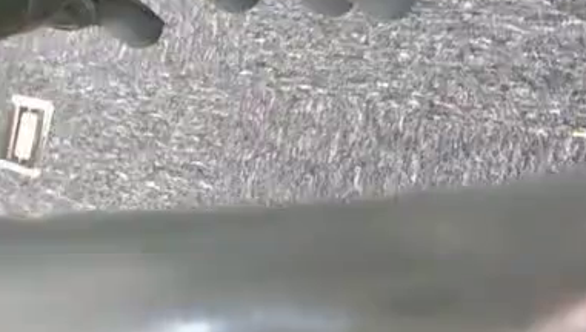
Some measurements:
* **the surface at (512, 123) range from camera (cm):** 48
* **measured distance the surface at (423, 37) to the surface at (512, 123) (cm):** 10
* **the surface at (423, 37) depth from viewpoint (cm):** 52
